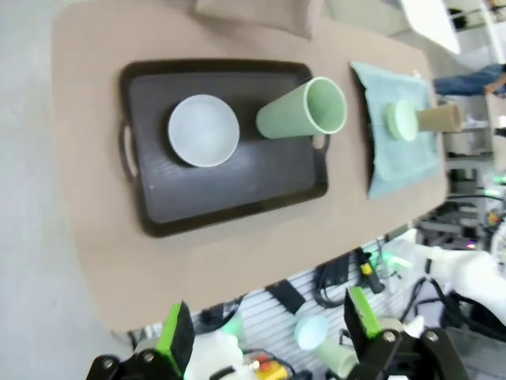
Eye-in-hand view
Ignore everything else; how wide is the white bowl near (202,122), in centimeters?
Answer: 12.4
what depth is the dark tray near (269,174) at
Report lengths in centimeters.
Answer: 60.4
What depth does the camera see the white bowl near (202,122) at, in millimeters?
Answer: 483
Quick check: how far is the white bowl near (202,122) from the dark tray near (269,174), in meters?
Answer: 0.192
